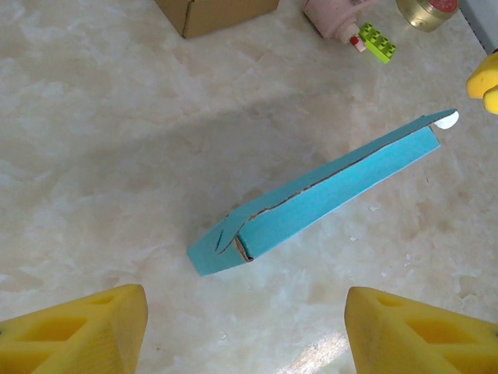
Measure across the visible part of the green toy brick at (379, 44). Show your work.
True size: about 6.2 cm
Edge pixels: (361, 28), (391, 56)
Size in the image = sqrt((391 - 361)^2 + (56 - 28)^2) = 41 px
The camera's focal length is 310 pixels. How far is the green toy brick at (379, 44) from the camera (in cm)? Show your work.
Depth = focal length * true size / size in the image = 310 * 6.2 / 41 = 46.9 cm
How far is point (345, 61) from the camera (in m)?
0.435
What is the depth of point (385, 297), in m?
0.082
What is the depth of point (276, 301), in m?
0.299
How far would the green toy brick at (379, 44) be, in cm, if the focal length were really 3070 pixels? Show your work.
Depth = focal length * true size / size in the image = 3070 * 6.2 / 41 = 464.2 cm
